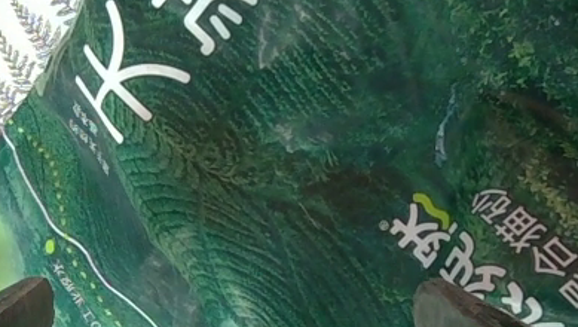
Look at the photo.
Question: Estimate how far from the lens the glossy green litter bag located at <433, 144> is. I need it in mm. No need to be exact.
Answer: 188

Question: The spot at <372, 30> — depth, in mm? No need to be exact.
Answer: 175

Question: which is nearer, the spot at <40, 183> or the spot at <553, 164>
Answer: spot at <553, 164>

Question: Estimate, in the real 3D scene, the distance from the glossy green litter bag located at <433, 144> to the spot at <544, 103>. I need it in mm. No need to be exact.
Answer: 31

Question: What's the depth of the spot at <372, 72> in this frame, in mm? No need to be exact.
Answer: 179

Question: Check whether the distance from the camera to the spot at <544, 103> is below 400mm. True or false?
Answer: True.

